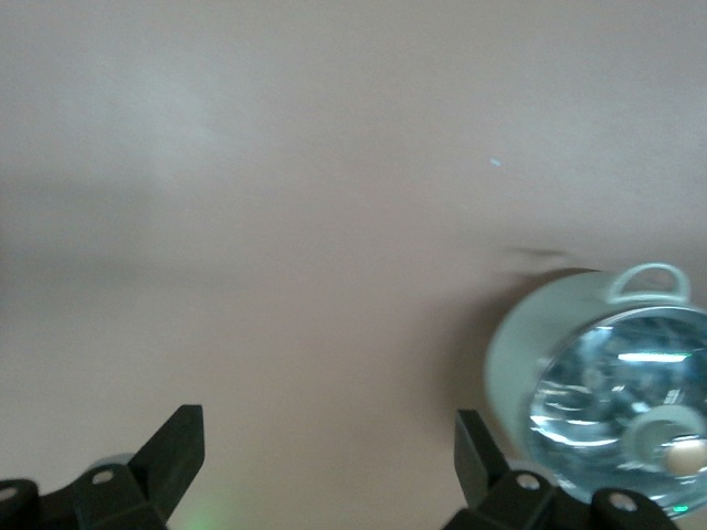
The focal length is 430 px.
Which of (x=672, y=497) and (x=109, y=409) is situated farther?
(x=109, y=409)

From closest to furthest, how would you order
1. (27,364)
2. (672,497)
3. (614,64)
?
1. (672,497)
2. (614,64)
3. (27,364)

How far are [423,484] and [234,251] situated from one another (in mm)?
412

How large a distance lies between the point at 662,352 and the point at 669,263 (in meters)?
0.129

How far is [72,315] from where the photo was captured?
1.822 feet

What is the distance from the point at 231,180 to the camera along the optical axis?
1.672ft

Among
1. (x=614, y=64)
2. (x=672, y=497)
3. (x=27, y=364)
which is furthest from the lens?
(x=27, y=364)

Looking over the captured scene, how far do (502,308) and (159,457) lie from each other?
48.5cm

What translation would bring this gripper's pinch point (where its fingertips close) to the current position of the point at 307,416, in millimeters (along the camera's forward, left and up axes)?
(415, 57, -137)

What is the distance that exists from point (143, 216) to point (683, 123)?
2.106ft

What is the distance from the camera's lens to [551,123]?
0.486 metres

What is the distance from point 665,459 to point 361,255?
1.166 ft

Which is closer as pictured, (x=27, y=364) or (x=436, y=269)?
(x=436, y=269)

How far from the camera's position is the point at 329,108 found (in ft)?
1.605

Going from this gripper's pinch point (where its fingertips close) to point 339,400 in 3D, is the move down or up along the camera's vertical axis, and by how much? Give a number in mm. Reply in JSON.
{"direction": "down", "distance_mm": 112}

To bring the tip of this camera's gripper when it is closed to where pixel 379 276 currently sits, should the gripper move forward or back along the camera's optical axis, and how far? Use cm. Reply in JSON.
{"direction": "forward", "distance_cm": 36.9}

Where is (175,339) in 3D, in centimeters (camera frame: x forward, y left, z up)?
(55.6, 23.7, -9.1)

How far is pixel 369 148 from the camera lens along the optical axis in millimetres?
498

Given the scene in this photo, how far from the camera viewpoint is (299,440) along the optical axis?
58.8 centimetres

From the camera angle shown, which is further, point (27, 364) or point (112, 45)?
point (27, 364)

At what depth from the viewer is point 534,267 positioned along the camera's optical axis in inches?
20.69

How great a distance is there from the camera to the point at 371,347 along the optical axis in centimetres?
55.4

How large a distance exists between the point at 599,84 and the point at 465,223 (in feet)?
0.694

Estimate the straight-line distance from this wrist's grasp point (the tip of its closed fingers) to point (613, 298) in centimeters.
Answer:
36.0

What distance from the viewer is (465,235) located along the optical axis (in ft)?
1.702

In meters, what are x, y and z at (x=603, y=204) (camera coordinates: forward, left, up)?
(0.506, -0.293, 0.077)

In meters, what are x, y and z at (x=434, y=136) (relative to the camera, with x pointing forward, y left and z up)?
(0.493, -0.089, 0.154)
